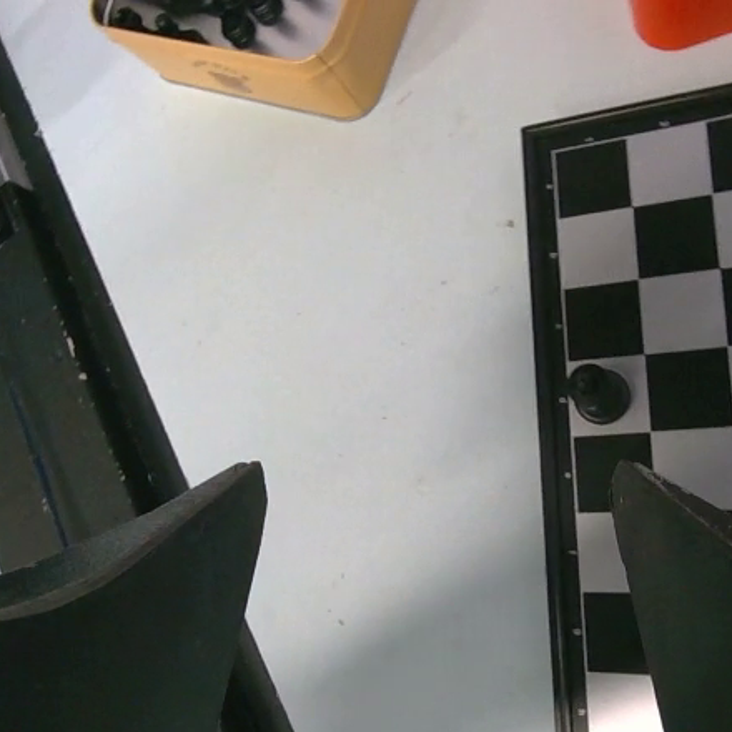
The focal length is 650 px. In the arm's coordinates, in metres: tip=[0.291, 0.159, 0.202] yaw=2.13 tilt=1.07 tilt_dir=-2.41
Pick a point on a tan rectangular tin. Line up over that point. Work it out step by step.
Tan rectangular tin: pixel (301, 75)
Where the gripper would land: (547, 491)
Error right in the image ≈ -0.118 m
Error up in the image ≈ 0.220 m
Image right, in the arm's axes = (cos(yaw), sin(yaw)) = (cos(2.13), sin(2.13)) = (-0.531, 0.848)
Image up, in the arm's axes = (-sin(yaw), cos(yaw)) = (-0.848, -0.531)
Move = error right × image right + error up × image up = -0.118 × (-0.531, 0.848) + 0.220 × (-0.848, -0.531) = (-0.124, -0.217) m
New position = tip + move = (0.291, 0.159) + (-0.124, -0.217) = (0.167, -0.058) m
Length of the move = √((-0.124)² + (-0.217)²) = 0.250 m
Already lined up (within 0.02 m)? 0.250 ≥ 0.02, so no
